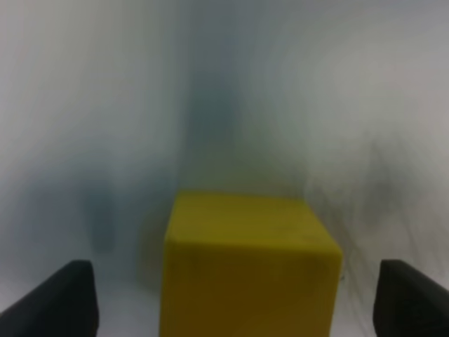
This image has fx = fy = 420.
Which vertical adjustment, up or down in the camera picture, aims the jaws straight at the yellow cube?
=> up
How far sideways must you move the gripper to be aligned with the yellow cube? Report lengths in mm. Roughly is fine.
=> right by 3
